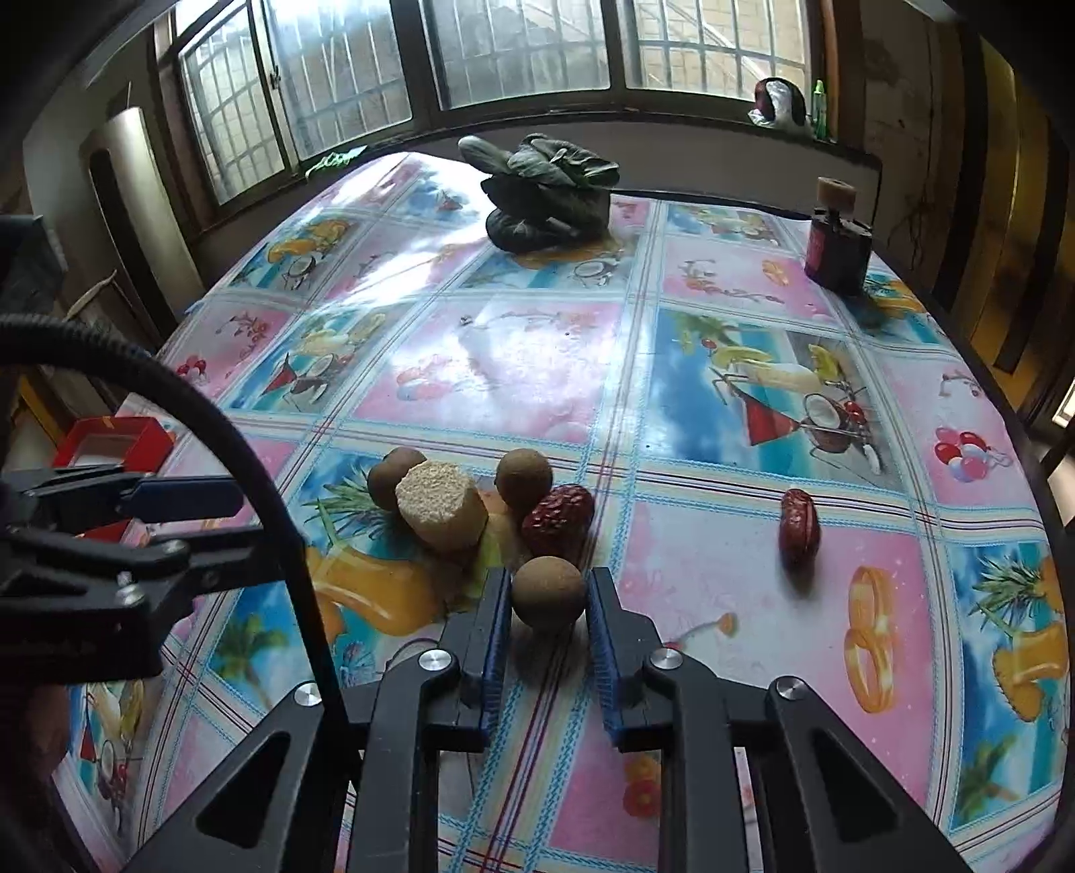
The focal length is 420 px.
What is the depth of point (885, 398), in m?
0.17
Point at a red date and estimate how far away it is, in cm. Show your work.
Pixel: (559, 514)
Opposite edges: (529, 514), (588, 530)
Span in the image = √((588 − 529)² + (530 − 514)²) = 61 px
Actual span ≈ 2.1 cm
Distance from the camera = focal length × actual span / span in the image = 420 × 2.1 / 61 = 14.5 cm
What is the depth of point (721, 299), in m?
0.24
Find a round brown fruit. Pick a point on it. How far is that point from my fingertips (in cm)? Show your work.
Where the fingertips would meet: at (544, 591), depth ≈ 12.9 cm
Round brown fruit: at (547, 592), depth ≈ 11.2 cm
Ahead = object depth − fingertip depth = 11.2 − 12.9 = -1.7 cm
Right of the fingertips ≈ 0.1 cm
Down from the fingertips ≈ -0.4 cm
Straight-line distance = √(ahead² + right² + down²) = √((-1.7)² + 0.1² + (-0.4)²) = 1.7 cm
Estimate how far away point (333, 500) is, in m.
0.17
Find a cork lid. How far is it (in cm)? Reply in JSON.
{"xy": [836, 196], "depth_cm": 20.5}
